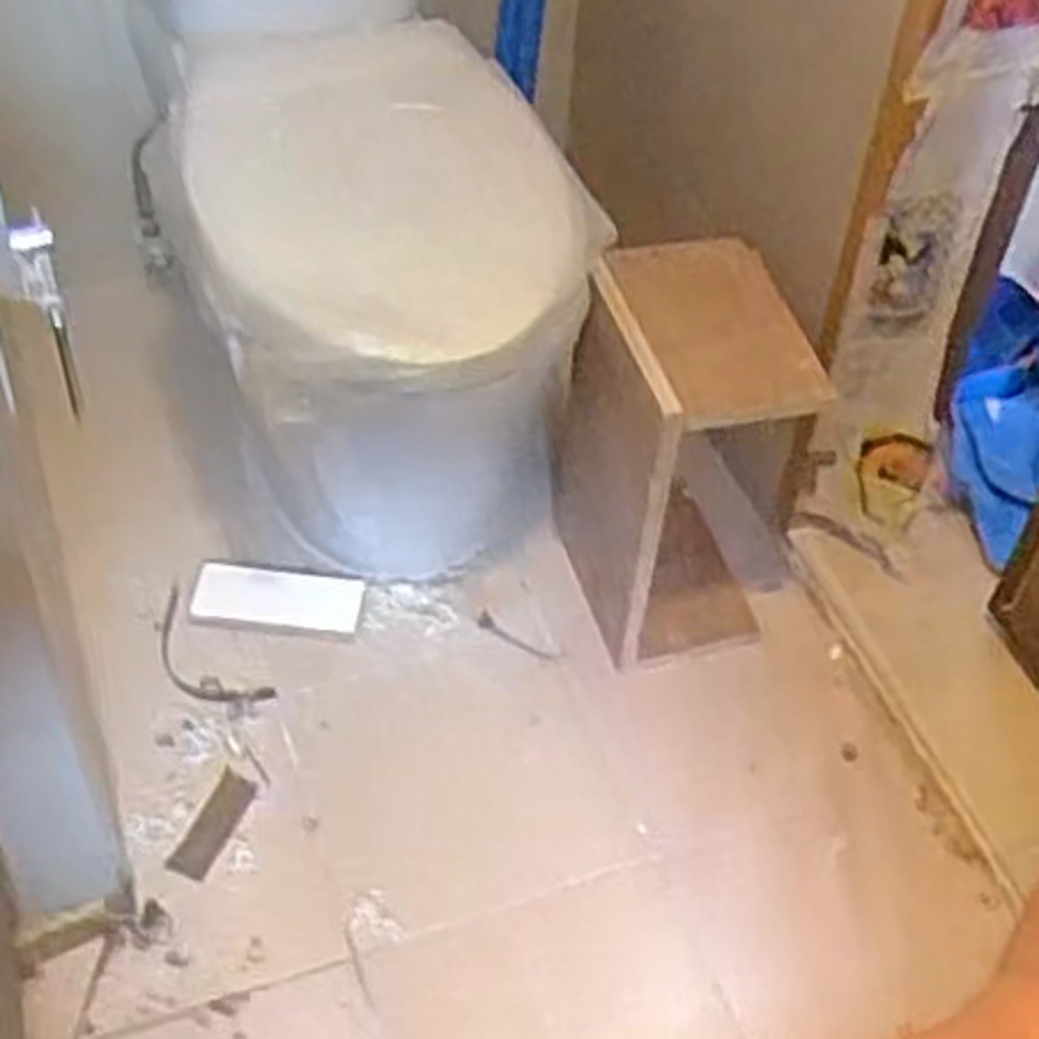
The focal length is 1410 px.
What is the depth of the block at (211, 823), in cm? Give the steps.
Edges: (244, 775), (180, 875)
Physical size ≈ 11.7 cm
Size in pixels = √((244 − 180)² + (875 − 775)²) = 119 px
Depth = focal length × physical size ÷ size in pixels = 1410 × 11.7 ÷ 119 = 138.6 cm
